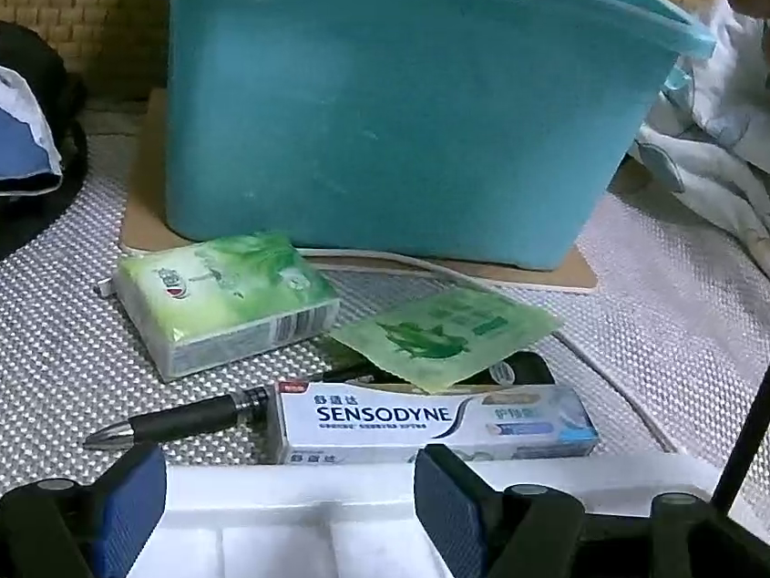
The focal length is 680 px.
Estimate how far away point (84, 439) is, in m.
0.22
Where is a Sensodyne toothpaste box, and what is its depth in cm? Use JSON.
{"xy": [315, 422], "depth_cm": 21.6}
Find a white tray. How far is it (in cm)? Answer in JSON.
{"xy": [260, 554], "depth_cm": 18.7}
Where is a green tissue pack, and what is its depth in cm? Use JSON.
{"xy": [214, 303], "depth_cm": 25.2}
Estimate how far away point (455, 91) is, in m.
0.27
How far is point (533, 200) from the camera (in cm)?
31.7
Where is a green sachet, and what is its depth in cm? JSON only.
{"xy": [436, 340], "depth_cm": 26.8}
